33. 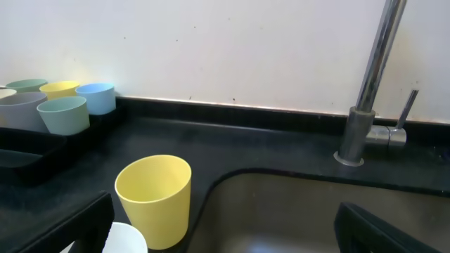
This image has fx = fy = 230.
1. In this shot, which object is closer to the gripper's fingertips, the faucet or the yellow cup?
the yellow cup
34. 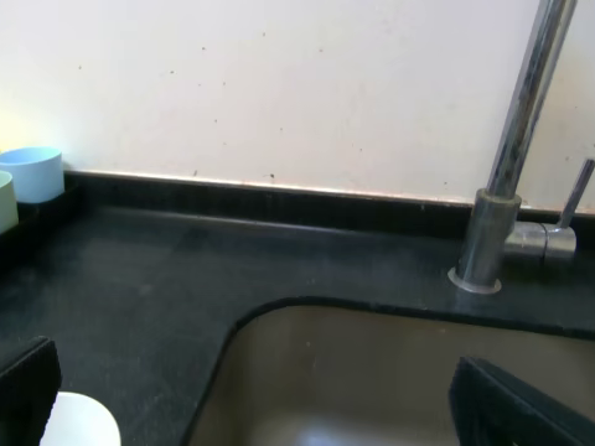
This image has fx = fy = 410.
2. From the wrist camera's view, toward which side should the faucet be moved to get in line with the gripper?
left
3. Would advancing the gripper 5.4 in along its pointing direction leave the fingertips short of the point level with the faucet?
yes
